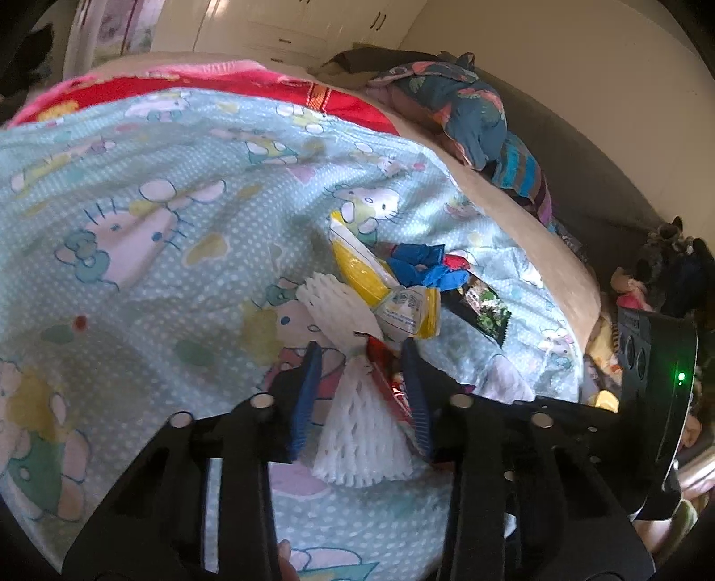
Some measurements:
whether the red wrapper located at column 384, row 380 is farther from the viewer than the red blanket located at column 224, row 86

no

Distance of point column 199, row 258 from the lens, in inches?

Maybe 5.9 in.

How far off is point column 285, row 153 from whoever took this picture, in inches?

About 11.7 in from the camera.

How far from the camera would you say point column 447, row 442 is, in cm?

Roughly 6.1 cm from the viewpoint.

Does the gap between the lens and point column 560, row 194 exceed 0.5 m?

yes

